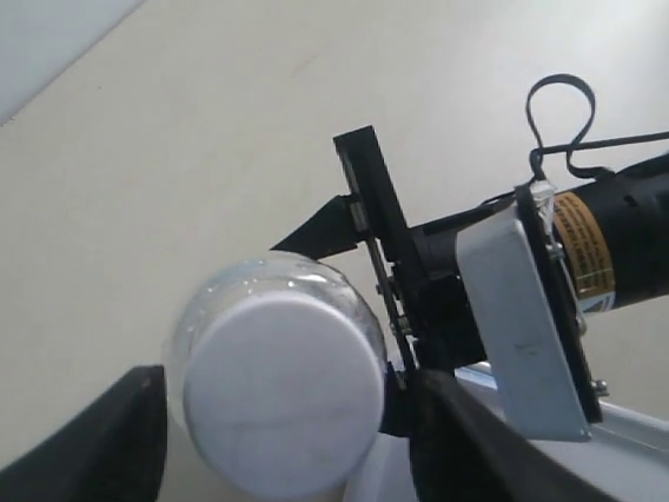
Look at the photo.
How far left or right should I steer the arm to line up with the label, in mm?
right: 116 millimetres
